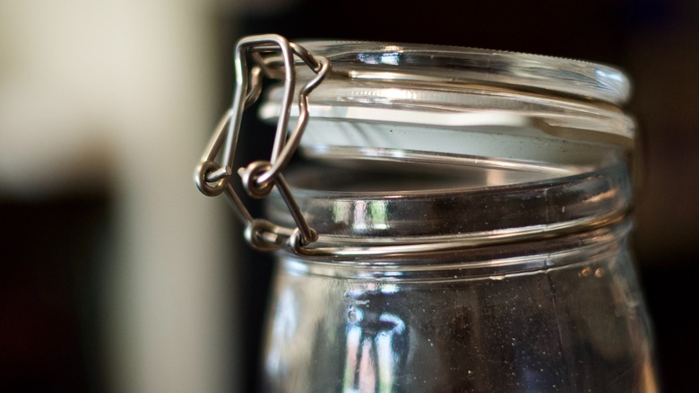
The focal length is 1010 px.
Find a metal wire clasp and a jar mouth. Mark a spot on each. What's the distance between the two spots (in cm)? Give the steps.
Metal wire clasp: at (282, 142), depth ≈ 24.5 cm
Jar mouth: at (459, 106), depth ≈ 25.5 cm
Offset in the image plane ≈ 4.5 cm
Depth offset = 25.5 − 24.5 = 1.0 cm
Distance = √(offset in the image plane² + depth offset²) = √(4.5² + 1.0²) = 4.6 cm
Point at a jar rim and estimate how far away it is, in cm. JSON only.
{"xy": [473, 67], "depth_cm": 25.6}
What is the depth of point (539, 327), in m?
0.258
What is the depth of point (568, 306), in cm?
26.3
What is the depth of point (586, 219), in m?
0.269
